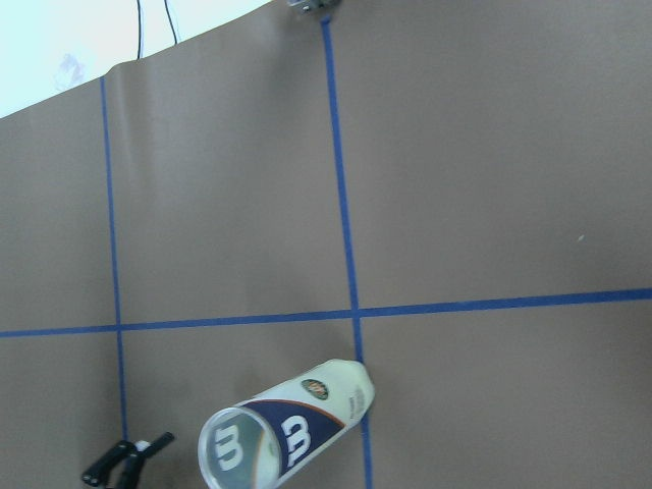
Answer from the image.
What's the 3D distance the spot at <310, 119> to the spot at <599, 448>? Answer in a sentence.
The vector from the spot at <310, 119> to the spot at <599, 448> has a length of 46.5 cm.
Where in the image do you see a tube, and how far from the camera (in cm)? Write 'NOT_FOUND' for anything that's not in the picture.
<279, 437>, 36.5 cm
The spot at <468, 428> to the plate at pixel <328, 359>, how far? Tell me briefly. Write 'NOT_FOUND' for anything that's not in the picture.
NOT_FOUND
